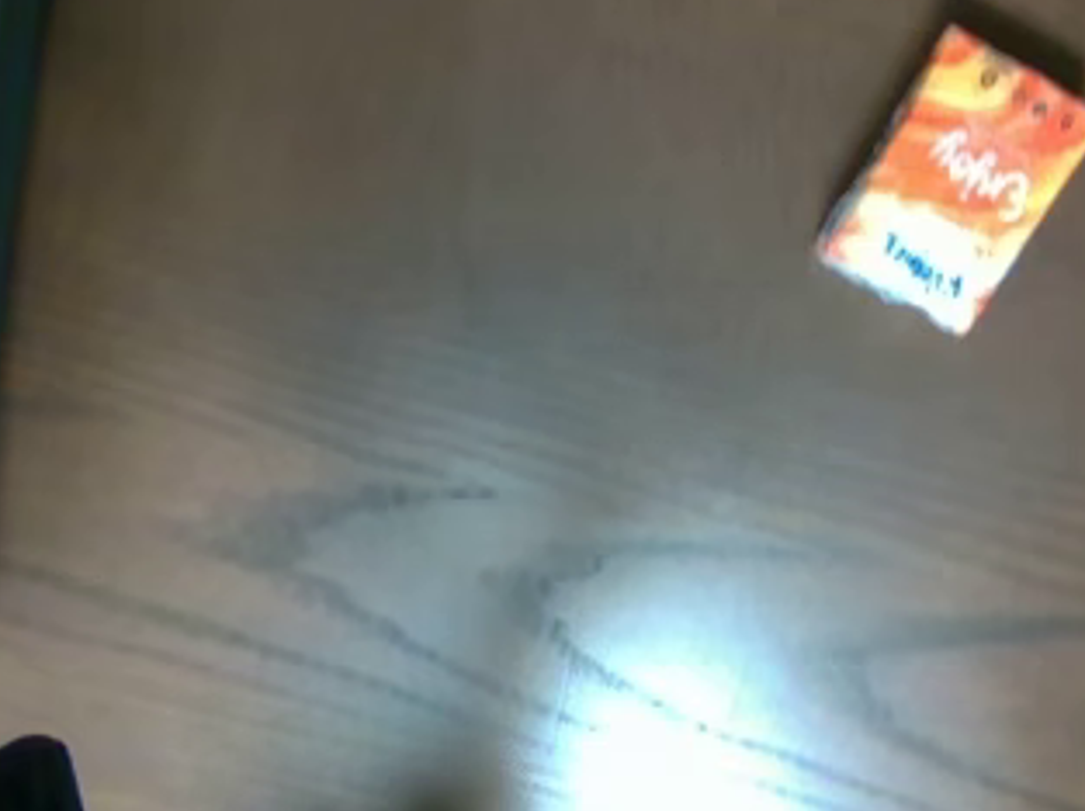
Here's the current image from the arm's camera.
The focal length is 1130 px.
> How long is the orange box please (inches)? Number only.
2.8
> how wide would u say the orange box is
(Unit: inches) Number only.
1.9
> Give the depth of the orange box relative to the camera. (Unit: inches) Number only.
12.6
